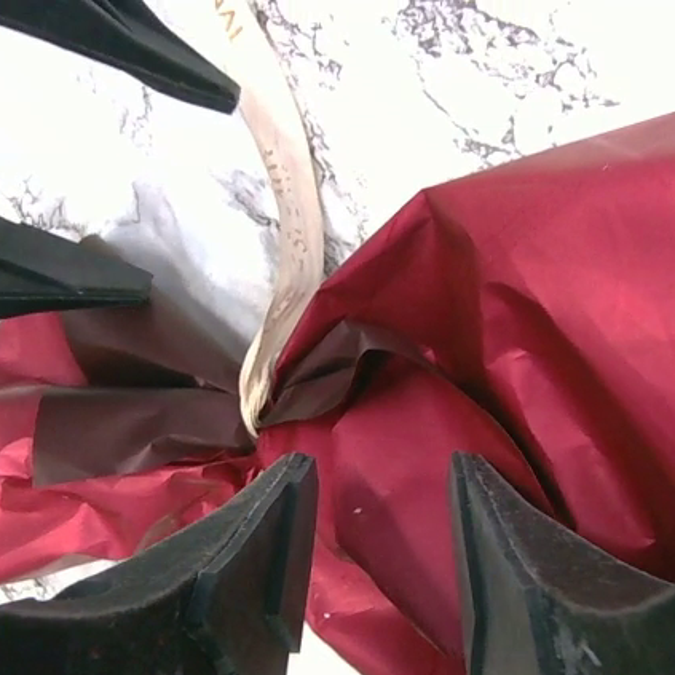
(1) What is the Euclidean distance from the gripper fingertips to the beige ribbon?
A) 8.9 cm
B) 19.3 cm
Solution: B)
